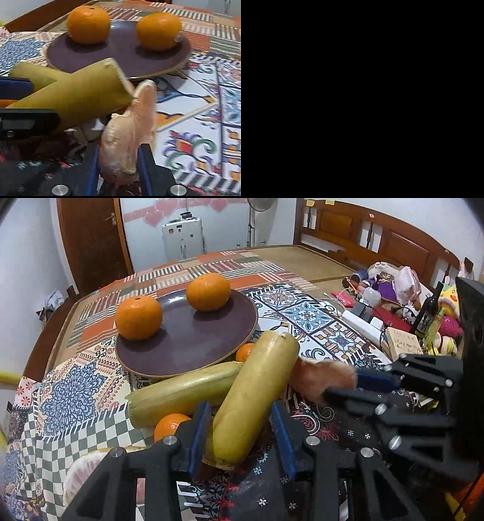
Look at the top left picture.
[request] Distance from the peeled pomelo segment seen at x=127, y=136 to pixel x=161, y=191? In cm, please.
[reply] 4.5
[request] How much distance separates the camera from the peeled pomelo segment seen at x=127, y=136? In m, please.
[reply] 0.119
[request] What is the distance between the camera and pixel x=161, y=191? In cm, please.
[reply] 7.9
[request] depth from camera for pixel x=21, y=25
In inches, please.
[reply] 32.0
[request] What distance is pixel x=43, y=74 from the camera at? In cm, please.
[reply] 19.1
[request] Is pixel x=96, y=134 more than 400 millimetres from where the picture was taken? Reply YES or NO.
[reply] NO
